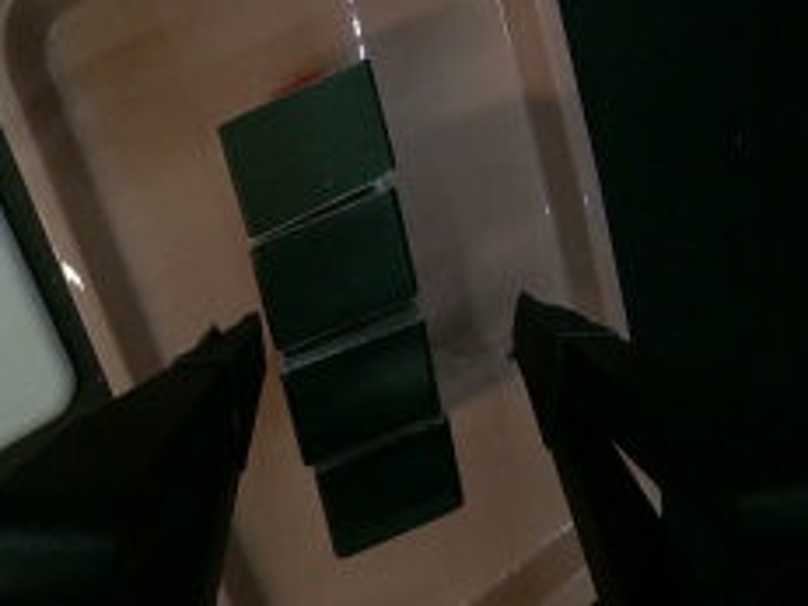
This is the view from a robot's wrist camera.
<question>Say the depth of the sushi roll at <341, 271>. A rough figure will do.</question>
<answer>13 centimeters.</answer>
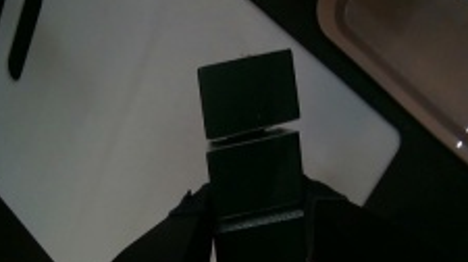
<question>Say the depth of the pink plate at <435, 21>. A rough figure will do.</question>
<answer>22 centimeters.</answer>
